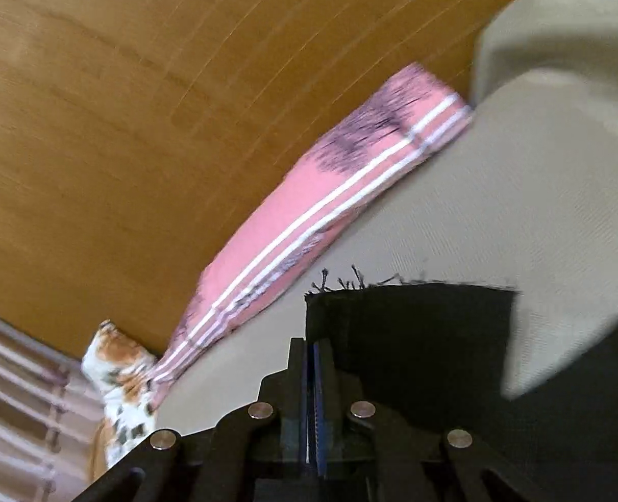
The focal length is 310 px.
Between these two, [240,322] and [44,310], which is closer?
[240,322]

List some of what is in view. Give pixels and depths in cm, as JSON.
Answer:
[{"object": "small orange-and-white patterned cloth", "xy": [121, 370], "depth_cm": 90.5}]

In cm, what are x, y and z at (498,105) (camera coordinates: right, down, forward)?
(26.7, -21.0, 35.2)

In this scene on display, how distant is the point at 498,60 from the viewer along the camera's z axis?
365 millimetres

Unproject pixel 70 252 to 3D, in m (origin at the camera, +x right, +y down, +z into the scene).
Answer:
(-0.653, -0.005, 0.682)

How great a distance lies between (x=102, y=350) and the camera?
0.878m

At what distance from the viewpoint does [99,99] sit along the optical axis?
1.462 feet

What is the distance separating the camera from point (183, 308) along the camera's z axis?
86.4 centimetres

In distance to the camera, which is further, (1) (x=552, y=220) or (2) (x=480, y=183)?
(2) (x=480, y=183)

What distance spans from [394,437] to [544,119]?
15.86 inches

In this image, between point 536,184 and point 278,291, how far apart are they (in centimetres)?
42.2

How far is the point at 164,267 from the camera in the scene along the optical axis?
2.452 ft

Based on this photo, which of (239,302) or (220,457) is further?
(239,302)

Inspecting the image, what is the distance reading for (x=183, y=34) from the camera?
1.316ft

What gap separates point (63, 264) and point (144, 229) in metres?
0.337

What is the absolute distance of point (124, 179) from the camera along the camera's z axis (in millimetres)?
571

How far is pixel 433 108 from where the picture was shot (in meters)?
0.368

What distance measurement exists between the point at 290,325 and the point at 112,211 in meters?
0.493
